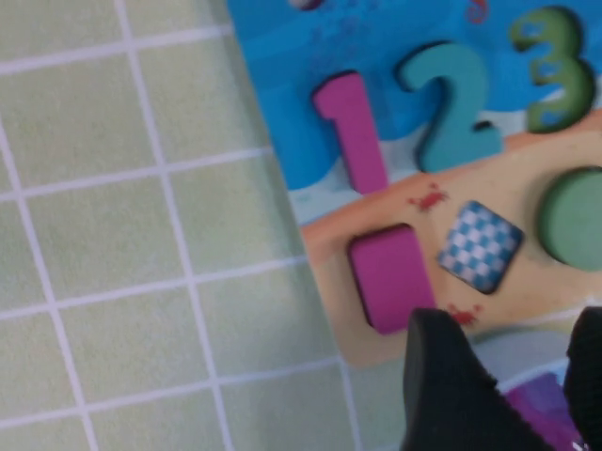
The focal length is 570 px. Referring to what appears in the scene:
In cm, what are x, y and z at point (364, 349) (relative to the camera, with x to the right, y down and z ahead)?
(2.3, 4.5, 21.7)

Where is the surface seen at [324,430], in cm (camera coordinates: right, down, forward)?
(0.8, 8.0, 23.1)

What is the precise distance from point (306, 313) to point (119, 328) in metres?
0.071

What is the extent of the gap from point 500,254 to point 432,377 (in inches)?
5.35

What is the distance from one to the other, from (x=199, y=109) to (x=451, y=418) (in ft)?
0.528

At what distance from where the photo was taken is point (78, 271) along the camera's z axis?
0.216 metres

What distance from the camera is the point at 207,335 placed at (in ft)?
0.728

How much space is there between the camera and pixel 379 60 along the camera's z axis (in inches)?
7.42

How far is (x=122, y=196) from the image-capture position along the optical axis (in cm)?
21.1

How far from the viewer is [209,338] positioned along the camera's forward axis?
0.728 ft

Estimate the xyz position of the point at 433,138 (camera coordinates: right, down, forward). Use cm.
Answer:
(4.4, -3.1, 19.4)

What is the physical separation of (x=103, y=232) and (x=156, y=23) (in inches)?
3.06

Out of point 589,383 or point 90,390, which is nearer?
point 589,383

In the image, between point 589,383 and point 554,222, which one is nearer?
point 589,383

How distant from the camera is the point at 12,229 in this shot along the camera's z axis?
213 mm

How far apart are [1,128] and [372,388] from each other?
0.170 meters

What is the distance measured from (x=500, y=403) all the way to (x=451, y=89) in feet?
0.441

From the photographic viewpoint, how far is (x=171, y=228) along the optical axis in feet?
0.702

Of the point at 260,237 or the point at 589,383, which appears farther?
the point at 260,237

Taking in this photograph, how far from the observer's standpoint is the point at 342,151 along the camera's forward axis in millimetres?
193

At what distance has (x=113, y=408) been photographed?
22.6 centimetres
